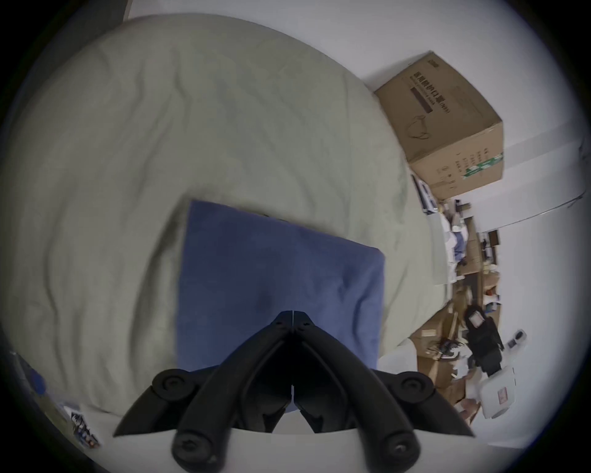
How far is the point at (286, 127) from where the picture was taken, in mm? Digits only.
245
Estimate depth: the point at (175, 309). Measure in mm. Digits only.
124
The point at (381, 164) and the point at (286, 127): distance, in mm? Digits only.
295
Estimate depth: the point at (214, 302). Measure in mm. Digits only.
126
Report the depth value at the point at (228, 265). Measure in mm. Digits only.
137
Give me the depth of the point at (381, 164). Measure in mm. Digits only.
408
